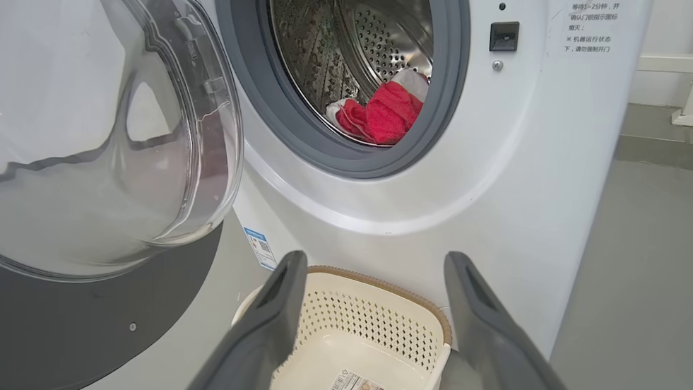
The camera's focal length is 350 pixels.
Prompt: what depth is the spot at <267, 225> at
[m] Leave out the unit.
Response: 0.64

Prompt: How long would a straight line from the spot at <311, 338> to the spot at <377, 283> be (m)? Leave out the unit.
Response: 0.18

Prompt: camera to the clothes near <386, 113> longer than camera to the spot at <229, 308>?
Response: nope

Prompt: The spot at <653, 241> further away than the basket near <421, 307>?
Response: yep

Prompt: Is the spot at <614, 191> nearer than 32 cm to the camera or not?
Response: nope

